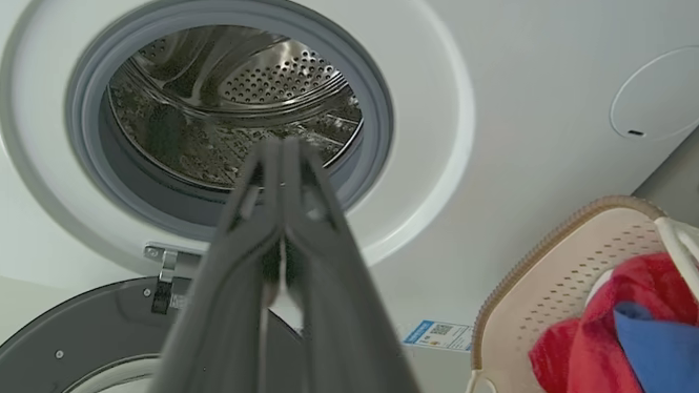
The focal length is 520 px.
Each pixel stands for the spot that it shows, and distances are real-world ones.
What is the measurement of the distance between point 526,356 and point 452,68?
36.5cm

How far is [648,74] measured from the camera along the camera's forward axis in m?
0.511

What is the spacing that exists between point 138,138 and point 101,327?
0.221 metres

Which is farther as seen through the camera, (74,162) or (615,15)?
(74,162)

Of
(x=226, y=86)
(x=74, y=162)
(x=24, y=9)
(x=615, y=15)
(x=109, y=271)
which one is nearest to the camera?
(x=24, y=9)

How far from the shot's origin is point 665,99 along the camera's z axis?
53.7 centimetres

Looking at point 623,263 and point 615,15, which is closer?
point 615,15

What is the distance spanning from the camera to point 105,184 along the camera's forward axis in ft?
1.850

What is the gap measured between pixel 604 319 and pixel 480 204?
0.530 feet

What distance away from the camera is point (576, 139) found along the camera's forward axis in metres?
0.560

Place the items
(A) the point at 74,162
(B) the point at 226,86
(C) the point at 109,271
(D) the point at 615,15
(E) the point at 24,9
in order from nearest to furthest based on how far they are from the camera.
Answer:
(E) the point at 24,9
(D) the point at 615,15
(A) the point at 74,162
(C) the point at 109,271
(B) the point at 226,86

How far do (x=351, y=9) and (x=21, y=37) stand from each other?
297mm

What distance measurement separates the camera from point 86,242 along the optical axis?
61.1cm

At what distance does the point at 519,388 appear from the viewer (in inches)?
25.60

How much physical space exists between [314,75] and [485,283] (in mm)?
429

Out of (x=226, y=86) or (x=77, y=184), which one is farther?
(x=226, y=86)

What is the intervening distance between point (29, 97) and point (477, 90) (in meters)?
0.433

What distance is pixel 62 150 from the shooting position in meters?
0.521

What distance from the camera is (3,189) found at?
0.535 metres

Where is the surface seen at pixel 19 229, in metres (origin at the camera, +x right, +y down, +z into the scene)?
(-0.392, 0.042, 0.580)

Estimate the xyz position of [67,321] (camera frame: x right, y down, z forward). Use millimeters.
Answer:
(-316, 141, 568)

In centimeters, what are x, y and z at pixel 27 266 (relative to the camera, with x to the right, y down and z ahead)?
(-40.8, 9.1, 62.7)

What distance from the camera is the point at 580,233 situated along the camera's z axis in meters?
0.557
